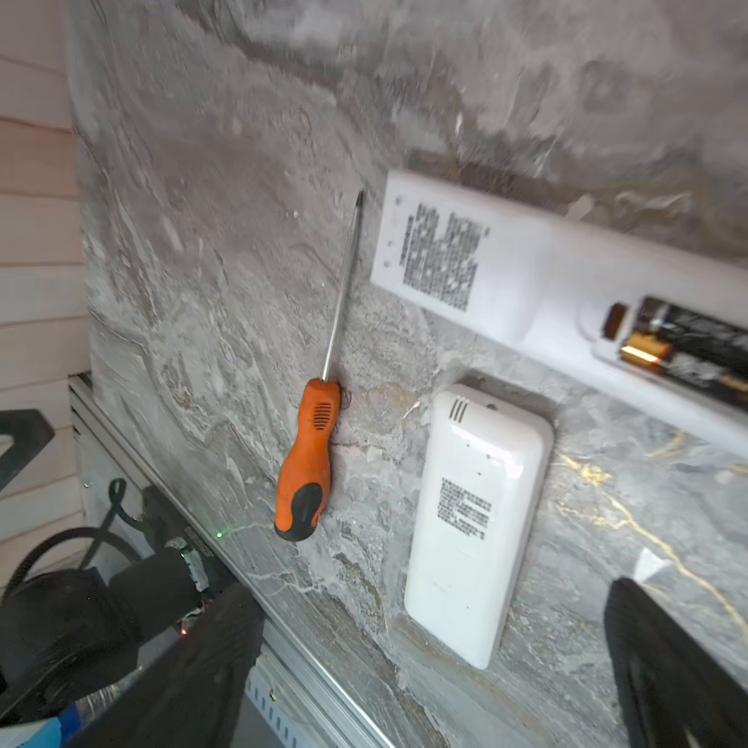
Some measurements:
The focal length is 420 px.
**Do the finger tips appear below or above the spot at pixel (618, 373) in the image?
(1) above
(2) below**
2

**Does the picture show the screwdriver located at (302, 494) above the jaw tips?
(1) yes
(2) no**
1

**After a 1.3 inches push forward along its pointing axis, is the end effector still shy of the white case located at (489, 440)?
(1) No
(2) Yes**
2

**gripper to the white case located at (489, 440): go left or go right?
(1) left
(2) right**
2

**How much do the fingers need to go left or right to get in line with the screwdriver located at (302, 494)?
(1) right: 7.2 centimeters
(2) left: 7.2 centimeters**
2

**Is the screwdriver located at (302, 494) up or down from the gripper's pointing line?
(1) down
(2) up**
1

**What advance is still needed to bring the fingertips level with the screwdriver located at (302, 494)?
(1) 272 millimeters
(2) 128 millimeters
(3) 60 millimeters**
2

